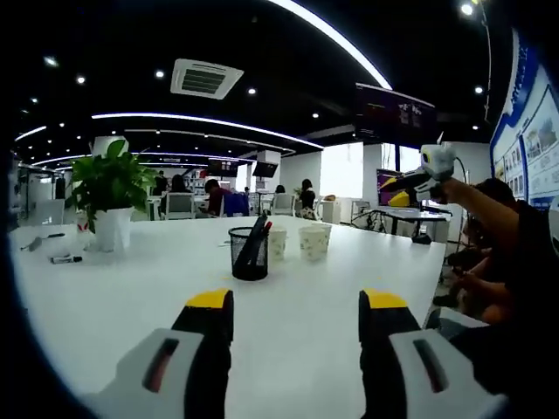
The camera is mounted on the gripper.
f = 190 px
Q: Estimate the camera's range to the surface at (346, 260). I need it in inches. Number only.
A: 21.3
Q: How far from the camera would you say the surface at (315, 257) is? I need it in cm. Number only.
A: 56.0
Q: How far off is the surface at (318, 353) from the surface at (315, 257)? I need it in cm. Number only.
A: 38.8
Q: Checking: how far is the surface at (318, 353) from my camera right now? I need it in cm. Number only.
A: 17.5
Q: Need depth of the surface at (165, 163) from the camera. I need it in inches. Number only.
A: 193.2
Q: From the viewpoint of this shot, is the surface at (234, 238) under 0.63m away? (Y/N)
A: Y
